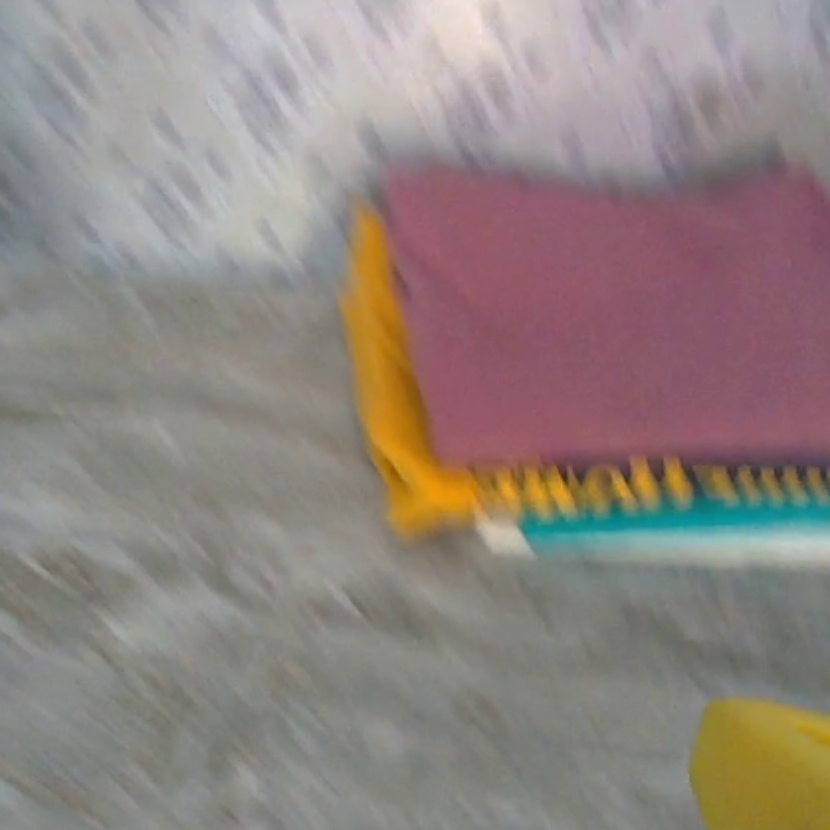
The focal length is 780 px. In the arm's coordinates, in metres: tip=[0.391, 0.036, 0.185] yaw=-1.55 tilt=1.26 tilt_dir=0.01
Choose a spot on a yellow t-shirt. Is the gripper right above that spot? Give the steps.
Yellow t-shirt: at (383, 411)
Going straight down, the gripper lands: below the picture
Gap right in the picture ~ 0.039 m
Gap up in the picture ~ 0.220 m
Picture right, in the arm's axes = (cos(yaw), sin(yaw)) = (cos(-1.55), sin(-1.55)) = (0.021, -1.000)
Picture up, in the arm's axes = (-sin(yaw), cos(yaw)) = (1.000, 0.021)
Move = gap right * picture right + gap up * picture up = 0.039 * (0.021, -1.000) + 0.220 * (1.000, 0.021) = (0.221, -0.034) m
Goal = tip + move = (0.391, 0.036) + (0.221, -0.034) = (0.612, 0.002) m
Length of the move = sqrt(0.221**2 + (-0.034)**2) = 0.224 m
Lined up (within 0.02 m)? 0.224 >= 0.02, so no
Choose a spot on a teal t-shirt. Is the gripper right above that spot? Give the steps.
Teal t-shirt: at (720, 535)
Going straight down, the gripper lands: below the picture
Gap right in the picture ~ 0.177 m
Gap up in the picture ~ 0.165 m
Picture right, in the arm's axes = (cos(yaw), sin(yaw)) = (cos(-1.55), sin(-1.55)) = (0.021, -1.000)
Picture up, in the arm's axes = (-sin(yaw), cos(yaw)) = (1.000, 0.021)
Move = gap right * picture right + gap up * picture up = 0.177 * (0.021, -1.000) + 0.165 * (1.000, 0.021) = (0.169, -0.174) m
Goal = tip + move = (0.391, 0.036) + (0.169, -0.174) = (0.560, -0.138) m
Length of the move = sqrt(0.169**2 + (-0.174)**2) = 0.243 m
Lined up (within 0.02 m)? 0.243 >= 0.02, so no
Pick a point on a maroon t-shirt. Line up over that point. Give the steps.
Maroon t-shirt: at (638, 311)
Going straight down, the gripper lands: below the picture
Gap right in the picture ~ 0.154 m
Gap up in the picture ~ 0.251 m
Picture right, in the arm's axes = (cos(yaw), sin(yaw)) = (cos(-1.55), sin(-1.55)) = (0.021, -1.000)
Picture up, in the arm's axes = (-sin(yaw), cos(yaw)) = (1.000, 0.021)
Move = gap right * picture right + gap up * picture up = 0.154 * (0.021, -1.000) + 0.251 * (1.000, 0.021) = (0.254, -0.149) m
Goal = tip + move = (0.391, 0.036) + (0.254, -0.149) = (0.645, -0.113) m
Length of the move = sqrt(0.254**2 + (-0.149)**2) = 0.294 m
Lined up before the move (within 0.02 m)? 0.294 >= 0.02, so no
